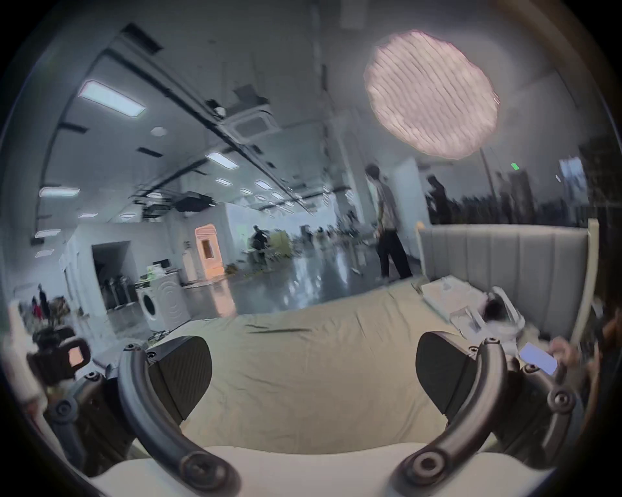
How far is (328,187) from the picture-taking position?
23.367 feet

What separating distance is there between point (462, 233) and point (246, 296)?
3.826 m

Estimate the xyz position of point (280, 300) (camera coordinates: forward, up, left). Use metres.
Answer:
(3.067, -0.883, 0.528)

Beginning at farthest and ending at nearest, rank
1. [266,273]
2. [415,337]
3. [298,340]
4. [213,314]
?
[266,273]
[213,314]
[298,340]
[415,337]

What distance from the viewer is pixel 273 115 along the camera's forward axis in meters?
2.795

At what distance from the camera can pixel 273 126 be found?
3.180 m

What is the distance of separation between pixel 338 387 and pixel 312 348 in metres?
0.267

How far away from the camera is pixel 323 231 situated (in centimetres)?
715.1

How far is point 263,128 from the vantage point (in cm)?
315.4

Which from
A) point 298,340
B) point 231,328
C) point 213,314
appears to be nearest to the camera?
point 298,340

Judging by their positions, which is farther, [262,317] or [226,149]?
[226,149]

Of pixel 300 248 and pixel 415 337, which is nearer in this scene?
pixel 415 337

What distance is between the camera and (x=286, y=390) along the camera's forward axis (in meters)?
0.490

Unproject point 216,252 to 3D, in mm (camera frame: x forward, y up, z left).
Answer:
(6773, -164, 3781)

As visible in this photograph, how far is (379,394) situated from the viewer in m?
0.399

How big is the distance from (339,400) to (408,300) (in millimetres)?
721

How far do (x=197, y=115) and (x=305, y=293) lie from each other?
3.902m

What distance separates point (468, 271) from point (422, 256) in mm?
485

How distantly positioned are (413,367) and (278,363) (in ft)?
1.685

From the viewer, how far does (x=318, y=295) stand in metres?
2.896

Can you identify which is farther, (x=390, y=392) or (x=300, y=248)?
(x=300, y=248)

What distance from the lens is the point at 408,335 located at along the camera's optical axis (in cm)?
63.6

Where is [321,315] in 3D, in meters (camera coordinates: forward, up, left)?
(1.036, -0.395, -0.061)
